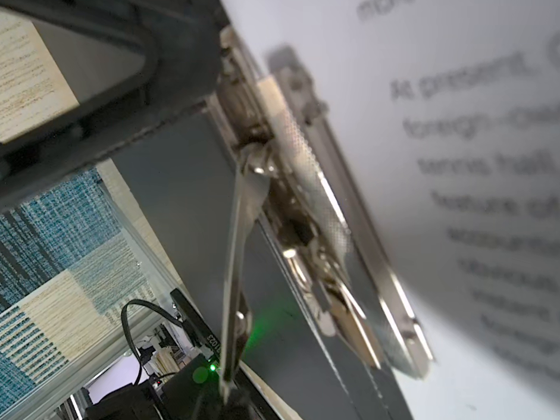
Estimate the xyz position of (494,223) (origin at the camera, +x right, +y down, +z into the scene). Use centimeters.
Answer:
(3.3, 0.2, 7.0)

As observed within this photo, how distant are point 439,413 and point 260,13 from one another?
11.0 centimetres

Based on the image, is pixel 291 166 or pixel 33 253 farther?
pixel 33 253

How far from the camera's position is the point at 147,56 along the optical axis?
0.074 metres

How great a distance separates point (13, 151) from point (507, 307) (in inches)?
3.79

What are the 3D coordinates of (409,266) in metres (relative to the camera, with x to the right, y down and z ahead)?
(0.027, 0.011, 0.094)

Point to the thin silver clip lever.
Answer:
(239, 268)

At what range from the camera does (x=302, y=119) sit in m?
0.085

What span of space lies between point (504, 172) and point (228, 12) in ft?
0.188

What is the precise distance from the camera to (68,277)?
23.75 inches

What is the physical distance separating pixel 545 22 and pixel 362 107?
2.9 cm

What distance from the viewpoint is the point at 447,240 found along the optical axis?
8.1cm

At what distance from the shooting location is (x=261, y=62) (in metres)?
0.083

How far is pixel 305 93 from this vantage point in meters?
0.079

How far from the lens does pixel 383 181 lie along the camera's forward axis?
8.3 centimetres

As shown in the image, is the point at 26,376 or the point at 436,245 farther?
the point at 26,376

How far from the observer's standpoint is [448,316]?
9.4 centimetres

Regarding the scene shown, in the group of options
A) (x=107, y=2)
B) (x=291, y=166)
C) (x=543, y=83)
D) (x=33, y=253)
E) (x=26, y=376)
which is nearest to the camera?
(x=543, y=83)
